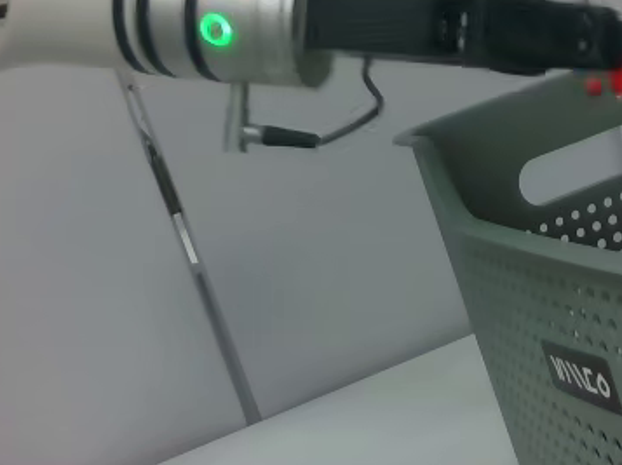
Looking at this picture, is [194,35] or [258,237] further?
[258,237]

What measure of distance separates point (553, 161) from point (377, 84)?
0.162 m

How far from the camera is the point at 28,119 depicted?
74.8cm

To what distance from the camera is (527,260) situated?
0.392 meters

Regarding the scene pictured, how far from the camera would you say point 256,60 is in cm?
44.3

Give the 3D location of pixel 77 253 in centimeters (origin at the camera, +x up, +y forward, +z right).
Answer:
(-1.5, 76.9, -16.7)

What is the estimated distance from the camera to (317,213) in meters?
0.800

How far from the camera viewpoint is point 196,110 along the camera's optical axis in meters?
0.770

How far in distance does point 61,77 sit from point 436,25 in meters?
0.393

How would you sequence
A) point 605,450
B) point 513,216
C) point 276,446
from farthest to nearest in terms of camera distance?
point 276,446 → point 513,216 → point 605,450

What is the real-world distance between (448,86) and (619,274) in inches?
19.75

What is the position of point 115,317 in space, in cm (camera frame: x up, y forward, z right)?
(-6.3, 78.1, -14.3)

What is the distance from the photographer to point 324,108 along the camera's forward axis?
2.590 ft

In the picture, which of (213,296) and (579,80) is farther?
(213,296)

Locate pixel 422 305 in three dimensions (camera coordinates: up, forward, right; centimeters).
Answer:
(-5.8, 82.7, 8.8)

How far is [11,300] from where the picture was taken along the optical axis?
2.513 feet

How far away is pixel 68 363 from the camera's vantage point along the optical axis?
0.780m

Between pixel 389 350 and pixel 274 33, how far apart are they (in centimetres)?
43.6

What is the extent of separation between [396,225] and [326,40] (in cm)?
38.9

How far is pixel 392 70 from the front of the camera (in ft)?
2.613

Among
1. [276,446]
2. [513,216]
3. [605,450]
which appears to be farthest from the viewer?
[276,446]

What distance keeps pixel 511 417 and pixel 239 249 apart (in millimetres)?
330
